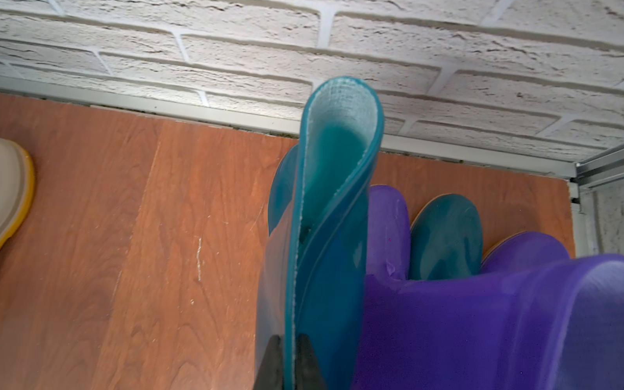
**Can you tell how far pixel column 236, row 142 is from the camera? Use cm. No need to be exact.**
38 cm.

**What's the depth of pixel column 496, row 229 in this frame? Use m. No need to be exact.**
0.38 m.

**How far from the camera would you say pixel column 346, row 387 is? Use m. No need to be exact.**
0.13 m.

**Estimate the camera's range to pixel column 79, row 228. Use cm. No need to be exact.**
33 cm.

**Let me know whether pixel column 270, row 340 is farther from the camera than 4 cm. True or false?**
True.

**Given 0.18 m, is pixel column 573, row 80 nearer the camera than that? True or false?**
False.

